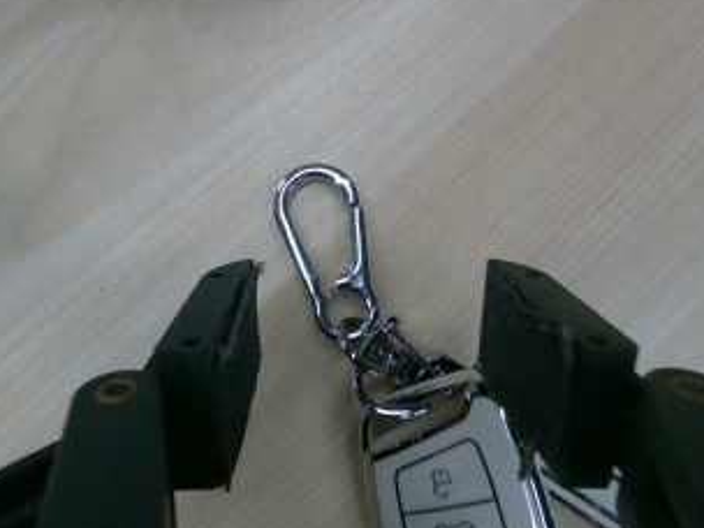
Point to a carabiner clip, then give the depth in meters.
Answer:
[325,246], 0.131 meters

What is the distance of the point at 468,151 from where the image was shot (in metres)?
0.14

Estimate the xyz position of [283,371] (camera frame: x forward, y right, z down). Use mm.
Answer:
(128, -18, 27)

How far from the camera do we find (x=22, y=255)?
0.12 meters

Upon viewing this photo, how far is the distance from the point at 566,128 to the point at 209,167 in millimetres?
97

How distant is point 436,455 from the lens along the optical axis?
0.11m

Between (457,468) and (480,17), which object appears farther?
(480,17)

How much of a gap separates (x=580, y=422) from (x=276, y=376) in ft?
0.25

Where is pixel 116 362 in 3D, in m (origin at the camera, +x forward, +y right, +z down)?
(0.125, -0.060, 0.025)

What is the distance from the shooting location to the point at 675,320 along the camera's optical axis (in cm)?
13.9

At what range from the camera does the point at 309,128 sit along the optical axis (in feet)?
0.44

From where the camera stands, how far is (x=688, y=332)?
5.46 inches

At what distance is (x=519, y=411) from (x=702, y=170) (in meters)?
0.10

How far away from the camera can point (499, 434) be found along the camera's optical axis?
105 mm

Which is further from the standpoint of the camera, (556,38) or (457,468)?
(556,38)

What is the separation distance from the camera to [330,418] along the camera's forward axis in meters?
0.13

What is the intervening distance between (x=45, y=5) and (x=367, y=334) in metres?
0.12

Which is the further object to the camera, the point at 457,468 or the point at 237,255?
the point at 237,255
